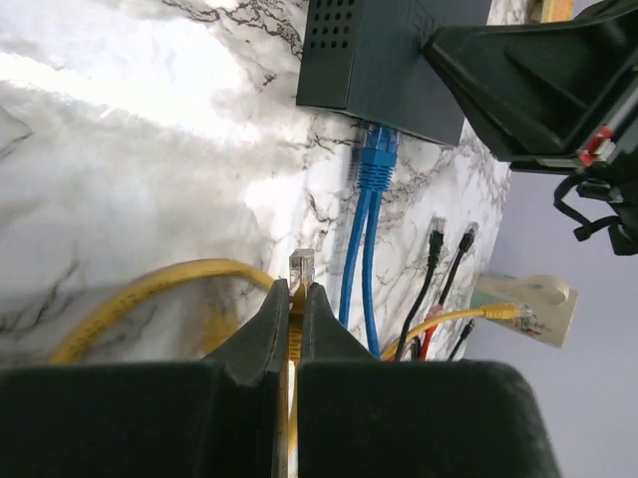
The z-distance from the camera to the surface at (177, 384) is 0.03 m.
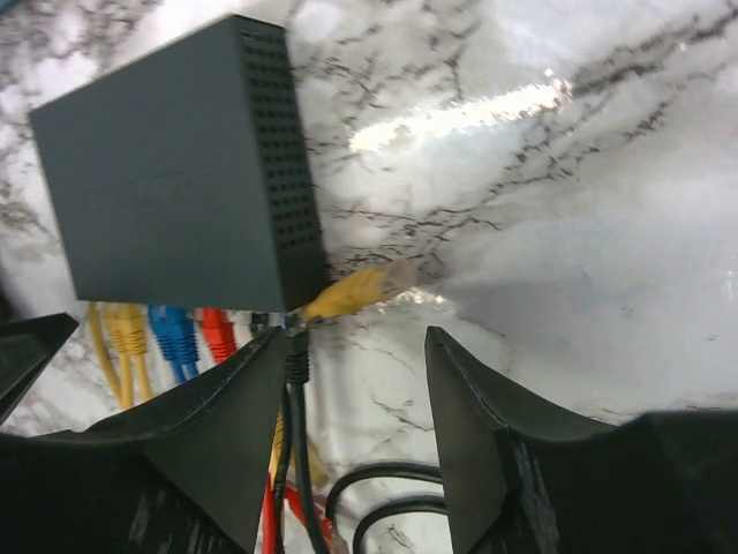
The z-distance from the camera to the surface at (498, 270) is 0.15 m.
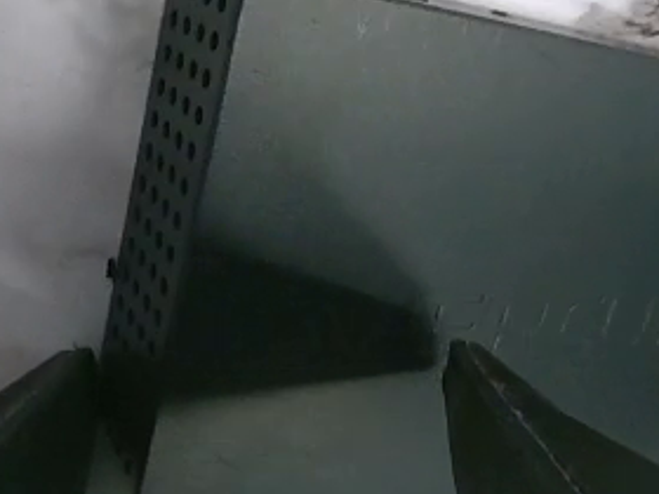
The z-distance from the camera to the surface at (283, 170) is 0.13 m.
